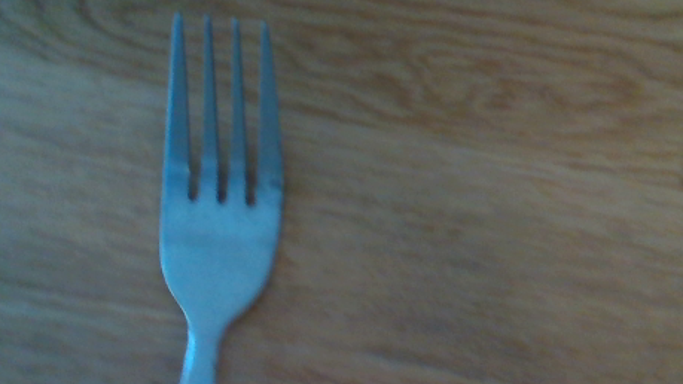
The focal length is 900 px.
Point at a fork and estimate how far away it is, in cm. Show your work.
Pixel: (213, 268)
Edge pixels: (166, 282), (263, 288)
Apparent span = sqrt((263 - 166)^2 + (288 - 282)^2) = 97 px
True span ≈ 2.2 cm
Depth = focal length * true span / apparent span = 900 * 2.2 / 97 = 20.4 cm
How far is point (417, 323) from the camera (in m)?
0.20
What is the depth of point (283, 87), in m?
0.22
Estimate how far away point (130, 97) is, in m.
0.22
